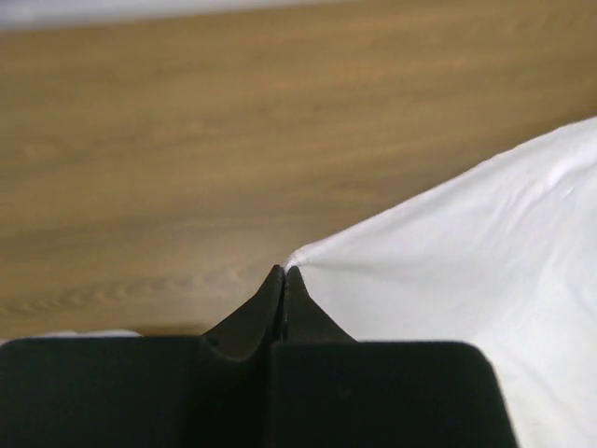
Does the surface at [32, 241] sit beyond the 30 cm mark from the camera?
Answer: Yes.
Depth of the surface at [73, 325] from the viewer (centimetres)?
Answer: 35.5 cm.
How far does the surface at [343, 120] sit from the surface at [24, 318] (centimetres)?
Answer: 38.2 cm.
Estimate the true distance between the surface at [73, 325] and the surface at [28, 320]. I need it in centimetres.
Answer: 4.5 cm.
